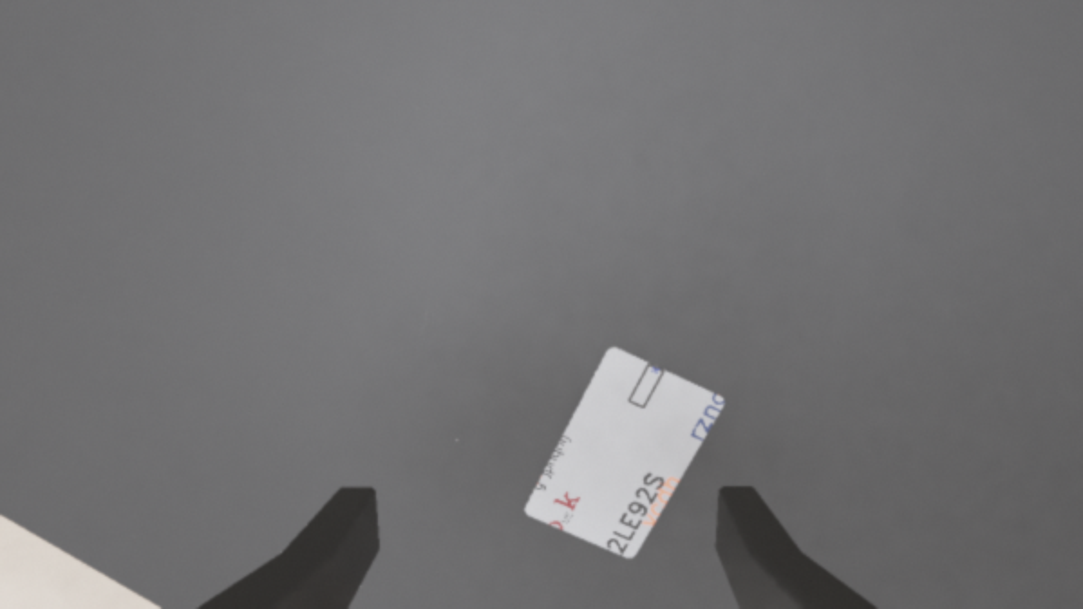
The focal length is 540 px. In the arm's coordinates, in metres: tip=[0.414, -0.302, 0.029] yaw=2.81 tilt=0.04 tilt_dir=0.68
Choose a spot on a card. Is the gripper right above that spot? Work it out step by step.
Card: at (622, 452)
Spot straight below the gripper: (563, 372)
Error right in the picture ≈ 0.026 m
Error up in the picture ≈ -0.035 m
Picture right, in the arm's axes = (cos(yaw), sin(yaw)) = (cos(2.81), sin(2.81)) = (-0.946, 0.326)
Picture up, in the arm's axes = (-sin(yaw), cos(yaw)) = (-0.326, -0.946)
Move = error right × picture right + error up × picture up = 0.026 × (-0.946, 0.326) + (-0.035) × (-0.326, -0.946) = (-0.013, 0.042) m
New position = tip + move = (0.414, -0.302) + (-0.013, 0.042) = (0.401, -0.260) m
Length of the move = √((-0.013)² + 0.042²) = 0.044 m
Lined up (within 0.02 m)? 0.044 ≥ 0.02, so no
